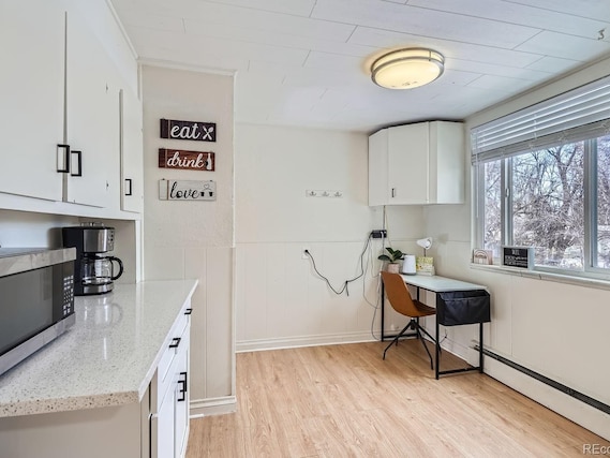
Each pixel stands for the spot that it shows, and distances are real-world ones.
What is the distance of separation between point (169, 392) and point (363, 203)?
293cm

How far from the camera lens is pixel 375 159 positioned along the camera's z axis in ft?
11.9

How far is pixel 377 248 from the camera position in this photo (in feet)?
12.6

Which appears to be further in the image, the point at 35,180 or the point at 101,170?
the point at 101,170

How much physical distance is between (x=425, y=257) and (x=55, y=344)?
133 inches

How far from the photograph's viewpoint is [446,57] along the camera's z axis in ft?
6.79

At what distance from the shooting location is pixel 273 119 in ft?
10.9

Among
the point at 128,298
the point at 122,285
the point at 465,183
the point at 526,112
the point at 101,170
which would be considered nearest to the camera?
the point at 101,170

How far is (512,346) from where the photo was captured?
2681mm

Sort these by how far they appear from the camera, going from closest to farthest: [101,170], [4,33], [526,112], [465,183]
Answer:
[4,33]
[101,170]
[526,112]
[465,183]

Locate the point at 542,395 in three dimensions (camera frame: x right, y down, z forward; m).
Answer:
(1.75, 1.22, 2.41)

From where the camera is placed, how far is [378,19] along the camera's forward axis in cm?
169

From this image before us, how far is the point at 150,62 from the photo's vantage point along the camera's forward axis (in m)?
2.17

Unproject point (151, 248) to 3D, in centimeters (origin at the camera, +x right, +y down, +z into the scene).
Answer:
(-103, 13, 224)

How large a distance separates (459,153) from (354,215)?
4.06 feet

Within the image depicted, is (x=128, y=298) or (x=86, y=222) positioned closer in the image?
(x=128, y=298)

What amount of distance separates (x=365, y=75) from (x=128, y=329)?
83.7 inches

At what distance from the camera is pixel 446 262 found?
352 centimetres

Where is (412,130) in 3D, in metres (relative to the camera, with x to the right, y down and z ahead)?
(1.07, -0.98, 3.30)

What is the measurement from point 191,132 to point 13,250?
145 centimetres

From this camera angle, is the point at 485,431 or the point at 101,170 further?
the point at 485,431

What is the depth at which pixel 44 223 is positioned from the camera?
1.66 meters

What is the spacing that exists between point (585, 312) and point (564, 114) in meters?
1.37
